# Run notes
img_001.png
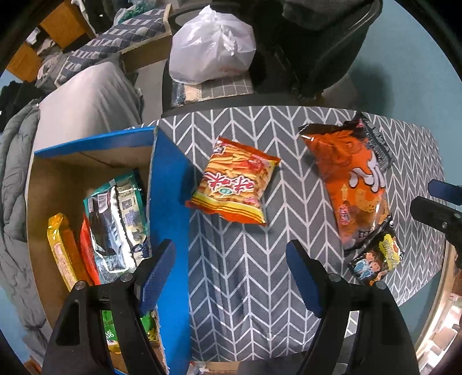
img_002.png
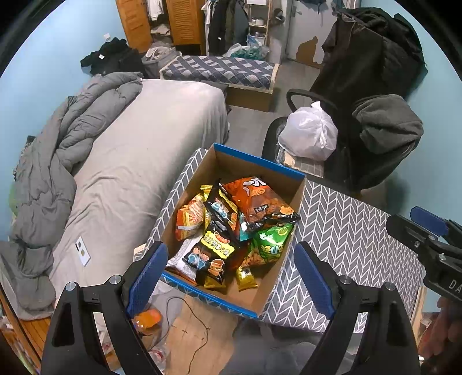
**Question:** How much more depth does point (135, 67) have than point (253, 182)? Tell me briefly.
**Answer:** About 0.910 m.

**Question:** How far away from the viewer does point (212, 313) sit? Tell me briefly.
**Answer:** 0.916 m from the camera.

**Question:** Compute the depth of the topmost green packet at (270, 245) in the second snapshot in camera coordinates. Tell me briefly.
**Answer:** Roughly 0.298 m from the viewpoint.

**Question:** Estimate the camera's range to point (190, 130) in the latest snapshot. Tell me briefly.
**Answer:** Approximately 0.928 m.

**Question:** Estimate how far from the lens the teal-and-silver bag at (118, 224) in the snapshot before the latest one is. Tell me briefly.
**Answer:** About 0.177 m.

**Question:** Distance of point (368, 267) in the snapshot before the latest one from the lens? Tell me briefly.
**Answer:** Approximately 0.181 m.

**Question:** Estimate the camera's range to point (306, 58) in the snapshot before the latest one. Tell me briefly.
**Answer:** Close to 0.301 m.

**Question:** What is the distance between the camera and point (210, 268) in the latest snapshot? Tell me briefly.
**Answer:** Close to 0.308 m.

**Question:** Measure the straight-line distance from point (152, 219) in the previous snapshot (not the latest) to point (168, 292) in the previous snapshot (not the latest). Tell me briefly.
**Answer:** Approximately 0.078 m.

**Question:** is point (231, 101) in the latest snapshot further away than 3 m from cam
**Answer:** no

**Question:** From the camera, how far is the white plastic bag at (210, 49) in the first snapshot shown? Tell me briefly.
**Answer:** Roughly 0.335 m from the viewpoint.

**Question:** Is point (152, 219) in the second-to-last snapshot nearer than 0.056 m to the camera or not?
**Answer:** no

